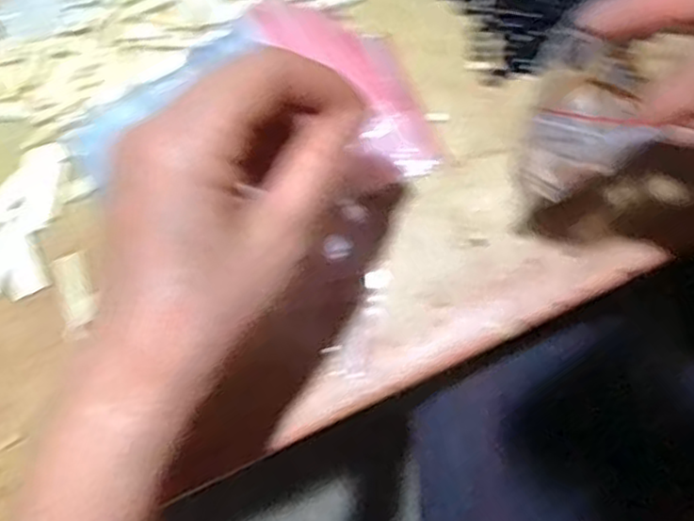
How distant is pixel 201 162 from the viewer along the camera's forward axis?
8.79 inches

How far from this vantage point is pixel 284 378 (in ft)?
1.15

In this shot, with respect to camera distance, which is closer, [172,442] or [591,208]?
[172,442]

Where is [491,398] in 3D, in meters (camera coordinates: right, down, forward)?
(0.087, 0.080, 0.432)

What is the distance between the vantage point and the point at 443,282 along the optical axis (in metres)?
0.35

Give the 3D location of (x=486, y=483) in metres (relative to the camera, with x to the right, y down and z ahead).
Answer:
(0.082, 0.126, 0.427)

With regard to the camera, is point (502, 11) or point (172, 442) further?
point (502, 11)

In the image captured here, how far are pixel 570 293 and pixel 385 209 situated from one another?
3.88 inches

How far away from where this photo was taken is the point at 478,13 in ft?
1.19

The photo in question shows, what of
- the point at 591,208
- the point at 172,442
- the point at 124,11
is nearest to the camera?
the point at 172,442

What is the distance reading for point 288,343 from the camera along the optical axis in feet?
1.15

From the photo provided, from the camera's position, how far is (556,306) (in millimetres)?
336

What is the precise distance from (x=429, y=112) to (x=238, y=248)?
0.17m

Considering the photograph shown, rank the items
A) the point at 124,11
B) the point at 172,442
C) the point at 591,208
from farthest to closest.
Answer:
the point at 124,11
the point at 591,208
the point at 172,442

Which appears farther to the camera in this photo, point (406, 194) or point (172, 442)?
point (406, 194)

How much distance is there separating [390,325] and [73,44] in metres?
0.23

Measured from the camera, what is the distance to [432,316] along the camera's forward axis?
0.34 m

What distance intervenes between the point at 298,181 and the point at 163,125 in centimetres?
4.7

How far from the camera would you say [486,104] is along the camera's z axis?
352mm

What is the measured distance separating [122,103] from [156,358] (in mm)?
188

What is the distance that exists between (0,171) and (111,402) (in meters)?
0.21

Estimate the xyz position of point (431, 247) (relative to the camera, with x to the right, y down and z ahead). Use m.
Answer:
(0.043, -0.007, 0.350)

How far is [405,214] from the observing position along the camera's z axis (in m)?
0.35
